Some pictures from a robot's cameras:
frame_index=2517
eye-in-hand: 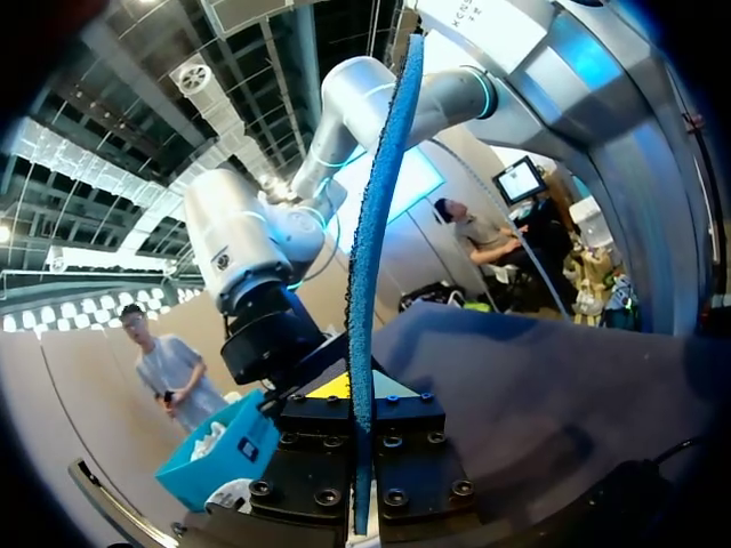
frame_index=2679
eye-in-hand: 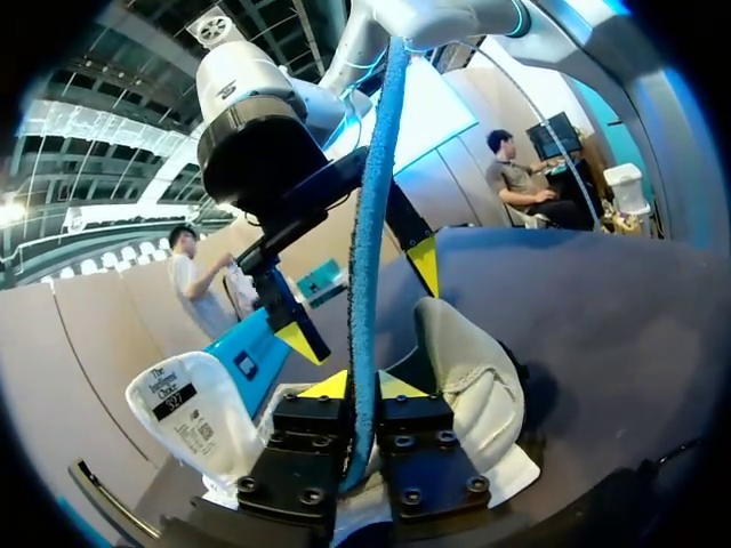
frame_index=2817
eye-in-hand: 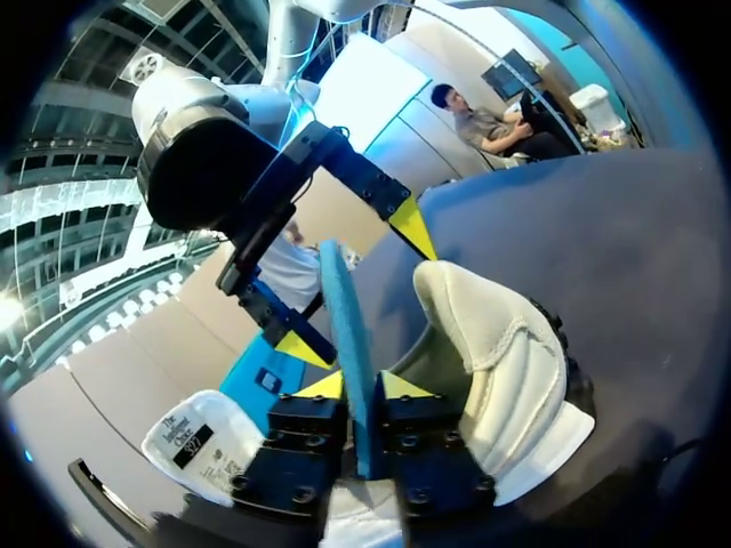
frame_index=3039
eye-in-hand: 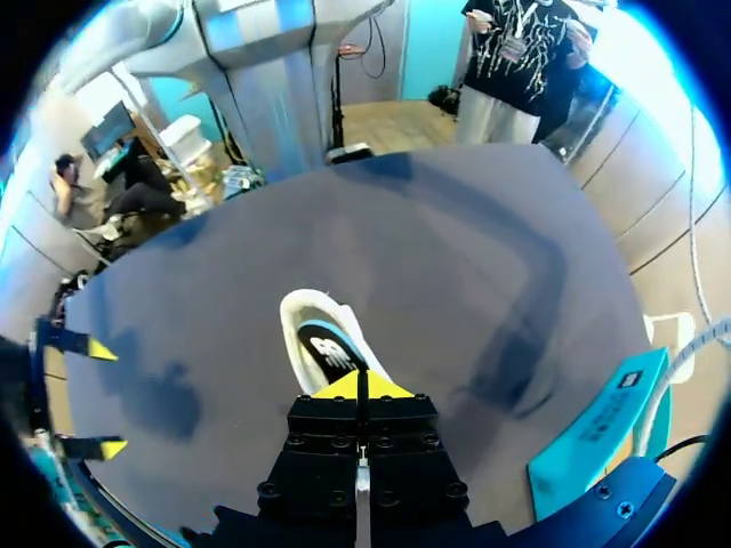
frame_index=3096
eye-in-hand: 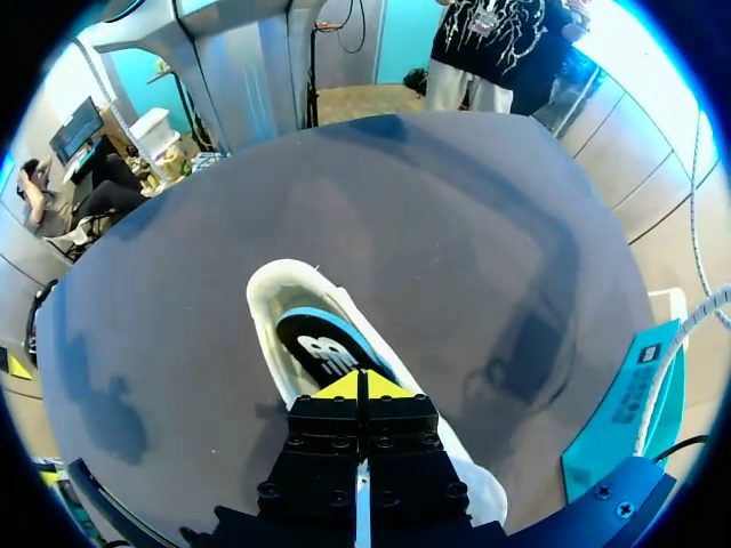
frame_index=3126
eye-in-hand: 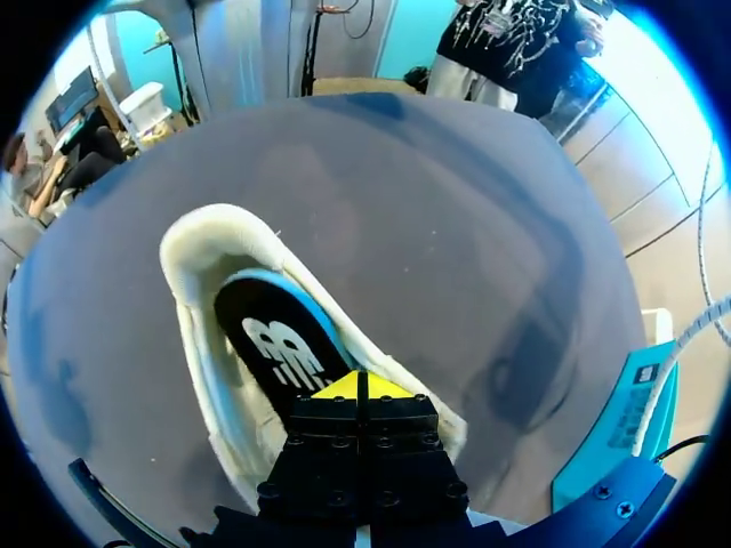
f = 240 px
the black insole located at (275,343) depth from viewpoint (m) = 0.1
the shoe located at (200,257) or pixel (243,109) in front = shoe located at (200,257)
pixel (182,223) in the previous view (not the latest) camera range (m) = 0.3
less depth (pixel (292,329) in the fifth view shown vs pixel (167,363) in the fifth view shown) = pixel (292,329) in the fifth view shown
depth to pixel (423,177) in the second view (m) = 1.9
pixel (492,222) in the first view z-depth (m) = 1.7
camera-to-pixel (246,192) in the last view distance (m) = 0.2
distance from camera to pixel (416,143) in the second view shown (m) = 1.6
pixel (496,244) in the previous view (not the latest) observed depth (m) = 0.3
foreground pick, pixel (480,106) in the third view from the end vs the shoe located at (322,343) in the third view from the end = shoe located at (322,343) in the third view from the end
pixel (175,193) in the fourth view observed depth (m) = 1.5
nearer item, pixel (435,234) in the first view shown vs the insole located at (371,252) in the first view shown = insole located at (371,252) in the first view shown
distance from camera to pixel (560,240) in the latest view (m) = 0.3
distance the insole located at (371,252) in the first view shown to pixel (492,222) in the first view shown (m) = 2.0
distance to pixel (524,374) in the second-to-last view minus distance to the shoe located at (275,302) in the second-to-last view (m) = 0.1
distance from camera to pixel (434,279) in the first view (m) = 2.2
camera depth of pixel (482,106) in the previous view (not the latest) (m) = 0.8
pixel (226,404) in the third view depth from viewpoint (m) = 0.1
